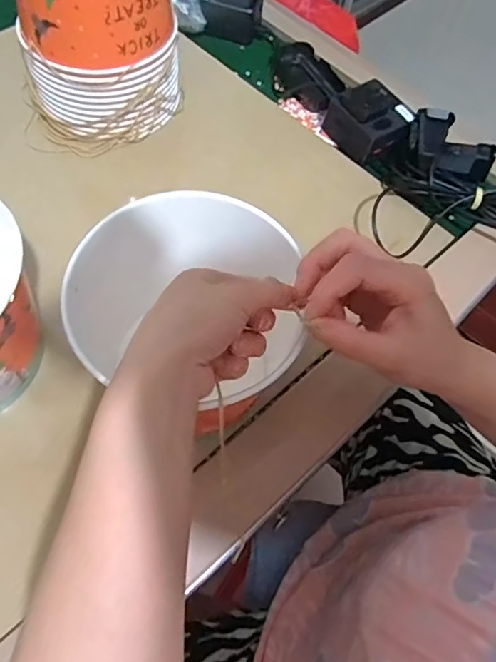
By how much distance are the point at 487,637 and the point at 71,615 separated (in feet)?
0.664

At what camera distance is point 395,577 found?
0.362 meters

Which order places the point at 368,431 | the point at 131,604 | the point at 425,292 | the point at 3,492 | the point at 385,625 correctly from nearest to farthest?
the point at 131,604
the point at 425,292
the point at 385,625
the point at 3,492
the point at 368,431

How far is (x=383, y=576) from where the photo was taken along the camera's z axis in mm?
378

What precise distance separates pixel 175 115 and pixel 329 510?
54.4 cm

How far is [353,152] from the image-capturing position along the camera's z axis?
0.587m

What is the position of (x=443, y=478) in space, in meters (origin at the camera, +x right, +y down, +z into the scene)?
(0.202, 0.151, 0.559)

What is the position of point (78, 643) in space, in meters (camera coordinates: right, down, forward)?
(-0.065, 0.118, 0.197)

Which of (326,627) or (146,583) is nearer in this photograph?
(146,583)

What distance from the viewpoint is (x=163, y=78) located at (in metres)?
0.529

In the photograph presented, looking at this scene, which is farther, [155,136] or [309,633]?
[155,136]

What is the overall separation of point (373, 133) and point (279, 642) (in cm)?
51.6

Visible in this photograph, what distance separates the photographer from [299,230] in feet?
1.870

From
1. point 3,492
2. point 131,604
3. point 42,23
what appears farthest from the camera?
point 42,23

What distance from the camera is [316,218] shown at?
22.26 inches

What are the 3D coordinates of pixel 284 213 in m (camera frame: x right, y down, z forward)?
(0.041, -0.133, 0.576)

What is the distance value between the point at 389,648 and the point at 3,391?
0.315 metres

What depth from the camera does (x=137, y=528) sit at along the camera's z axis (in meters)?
0.224

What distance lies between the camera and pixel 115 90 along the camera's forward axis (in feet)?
1.664

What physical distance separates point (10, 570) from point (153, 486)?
0.737 ft

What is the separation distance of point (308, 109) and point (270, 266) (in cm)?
35.0

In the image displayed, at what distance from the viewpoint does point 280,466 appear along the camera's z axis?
47.4 cm
